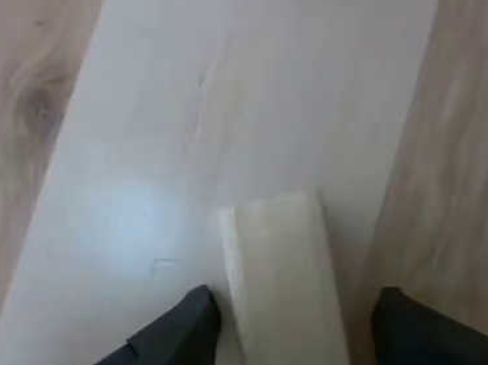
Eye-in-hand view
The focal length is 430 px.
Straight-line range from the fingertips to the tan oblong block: 2.0 cm.
